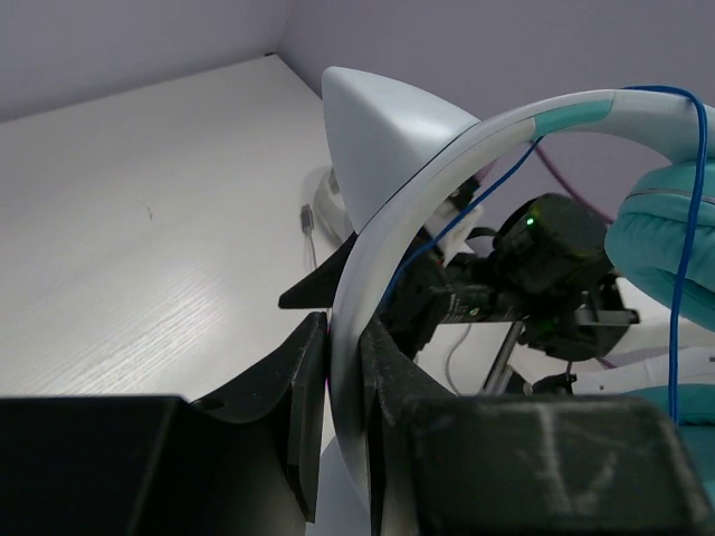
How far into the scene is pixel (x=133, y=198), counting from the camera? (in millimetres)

Roughly 560 millimetres from the viewpoint.

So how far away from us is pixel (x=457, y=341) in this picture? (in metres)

The depth is 0.716 metres.

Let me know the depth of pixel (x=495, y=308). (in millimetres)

Pixel (x=495, y=308) sits about 350 millimetres away.

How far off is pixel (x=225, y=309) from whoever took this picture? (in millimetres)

Close to 545 millimetres.

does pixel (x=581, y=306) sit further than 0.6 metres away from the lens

no

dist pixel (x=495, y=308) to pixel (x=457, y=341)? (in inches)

Roughly 14.9 inches in a straight line.

